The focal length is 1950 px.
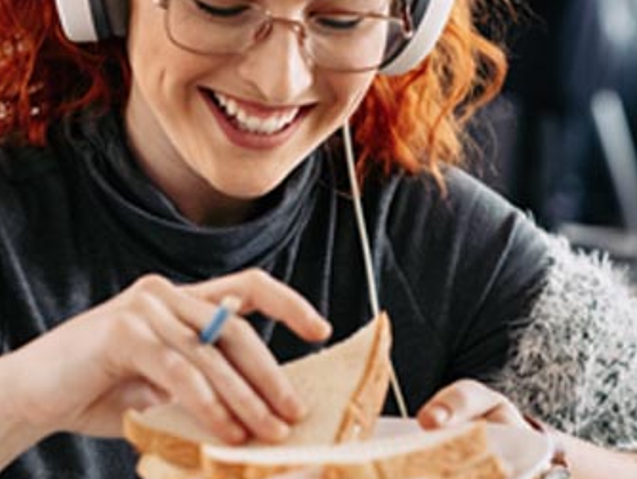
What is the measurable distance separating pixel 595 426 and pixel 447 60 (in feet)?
1.04

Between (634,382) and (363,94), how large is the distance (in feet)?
0.96

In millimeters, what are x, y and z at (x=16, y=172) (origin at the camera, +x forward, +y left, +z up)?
(1355, 210, 46)

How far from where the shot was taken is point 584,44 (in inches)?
191

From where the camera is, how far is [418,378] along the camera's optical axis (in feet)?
4.68

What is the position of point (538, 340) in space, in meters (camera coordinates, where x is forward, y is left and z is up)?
(1.40, -0.16, -0.07)

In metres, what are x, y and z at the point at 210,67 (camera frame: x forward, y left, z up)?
(1.22, 0.07, 0.11)

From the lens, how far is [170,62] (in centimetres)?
124

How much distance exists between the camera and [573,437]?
51.1 inches

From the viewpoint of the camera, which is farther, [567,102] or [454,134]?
[567,102]

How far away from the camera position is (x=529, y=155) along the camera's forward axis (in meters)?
4.25

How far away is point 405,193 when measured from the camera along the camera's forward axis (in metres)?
1.46

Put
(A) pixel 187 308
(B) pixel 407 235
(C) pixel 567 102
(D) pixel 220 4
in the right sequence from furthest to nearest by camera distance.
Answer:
1. (C) pixel 567 102
2. (B) pixel 407 235
3. (D) pixel 220 4
4. (A) pixel 187 308

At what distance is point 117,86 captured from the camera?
1.40 meters

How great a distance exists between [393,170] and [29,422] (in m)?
0.47

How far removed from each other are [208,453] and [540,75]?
3.23 metres

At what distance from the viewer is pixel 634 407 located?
4.59ft

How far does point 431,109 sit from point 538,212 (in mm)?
2733

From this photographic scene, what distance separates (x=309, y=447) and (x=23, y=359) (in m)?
0.17

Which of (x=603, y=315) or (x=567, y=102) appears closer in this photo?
(x=603, y=315)

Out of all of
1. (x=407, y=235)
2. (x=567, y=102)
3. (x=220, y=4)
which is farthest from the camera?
(x=567, y=102)

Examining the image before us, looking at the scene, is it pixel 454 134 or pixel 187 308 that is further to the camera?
pixel 454 134

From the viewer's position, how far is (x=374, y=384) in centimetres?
108
